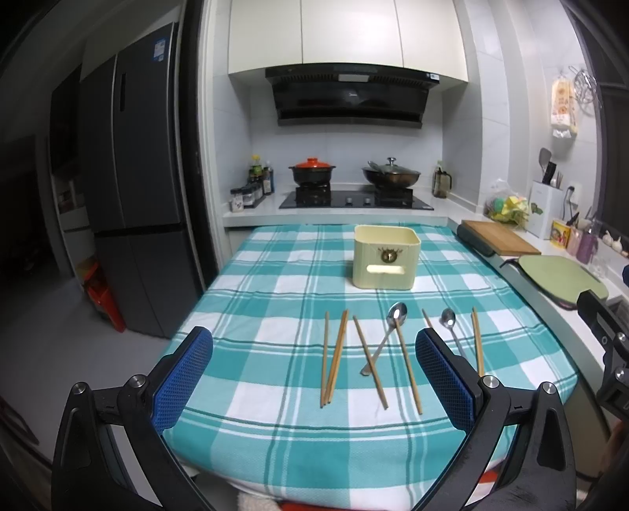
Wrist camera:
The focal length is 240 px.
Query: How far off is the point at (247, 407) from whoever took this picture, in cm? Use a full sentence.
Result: In camera coordinates, the point at (247, 407) has a depth of 29.8cm.
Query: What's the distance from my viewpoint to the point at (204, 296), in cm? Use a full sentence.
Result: Seen from the camera, the point at (204, 296) lies at a depth of 56.9cm.
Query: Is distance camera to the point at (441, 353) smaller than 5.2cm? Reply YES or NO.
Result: NO
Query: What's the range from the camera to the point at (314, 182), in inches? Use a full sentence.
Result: The point at (314, 182) has a depth from the camera of 46.9in.
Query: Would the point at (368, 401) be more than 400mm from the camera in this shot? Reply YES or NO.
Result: NO
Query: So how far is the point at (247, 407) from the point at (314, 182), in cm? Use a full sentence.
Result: The real-world distance between the point at (247, 407) and the point at (314, 182) is approximately 108.5cm.
